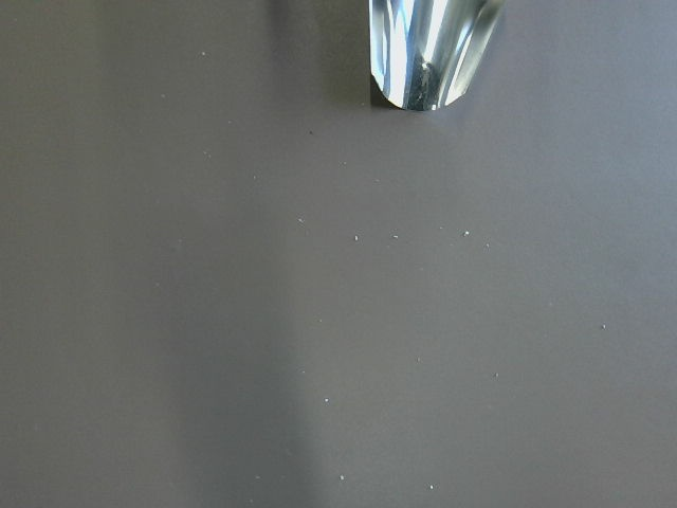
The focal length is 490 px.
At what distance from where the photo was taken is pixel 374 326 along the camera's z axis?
14.00 inches

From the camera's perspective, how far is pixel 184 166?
1.163ft

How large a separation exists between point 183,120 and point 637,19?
0.334 meters

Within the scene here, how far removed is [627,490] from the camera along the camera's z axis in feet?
1.171

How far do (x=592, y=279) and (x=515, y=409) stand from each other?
109mm

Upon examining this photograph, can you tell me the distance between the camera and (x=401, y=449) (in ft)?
1.173

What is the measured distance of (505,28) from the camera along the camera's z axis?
35.0 centimetres

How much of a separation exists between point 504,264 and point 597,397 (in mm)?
119

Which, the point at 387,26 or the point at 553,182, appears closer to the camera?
the point at 387,26

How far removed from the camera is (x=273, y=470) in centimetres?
35.9

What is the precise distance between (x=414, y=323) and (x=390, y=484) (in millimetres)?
119

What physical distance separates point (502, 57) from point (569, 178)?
99mm

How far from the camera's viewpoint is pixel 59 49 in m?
0.354

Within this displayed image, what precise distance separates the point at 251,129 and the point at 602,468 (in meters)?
0.356

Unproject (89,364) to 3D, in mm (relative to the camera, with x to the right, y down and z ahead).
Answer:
(-184, 82, 358)

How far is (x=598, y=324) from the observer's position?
0.354m

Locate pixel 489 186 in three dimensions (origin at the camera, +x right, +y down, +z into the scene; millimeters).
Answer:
(108, -47, 353)

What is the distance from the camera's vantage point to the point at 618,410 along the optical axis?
356mm

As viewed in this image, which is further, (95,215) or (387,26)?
(95,215)

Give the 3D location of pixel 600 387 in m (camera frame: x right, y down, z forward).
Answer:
(0.190, 0.099, 0.355)
